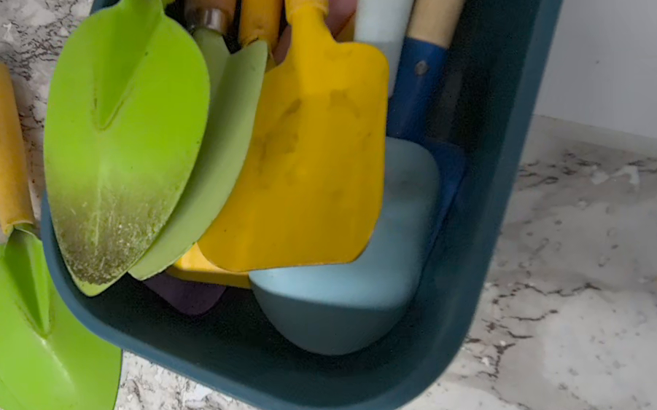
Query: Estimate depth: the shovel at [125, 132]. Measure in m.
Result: Somewhere near 0.150 m.
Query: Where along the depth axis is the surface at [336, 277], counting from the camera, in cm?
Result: 19.9 cm, roughly.
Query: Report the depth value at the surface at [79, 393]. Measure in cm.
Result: Around 22.2 cm.
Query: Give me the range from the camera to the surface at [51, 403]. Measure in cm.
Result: 21.8 cm from the camera.
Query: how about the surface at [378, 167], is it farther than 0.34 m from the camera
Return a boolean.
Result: false
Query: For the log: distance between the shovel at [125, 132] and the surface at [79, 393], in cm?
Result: Approximately 14.4 cm.
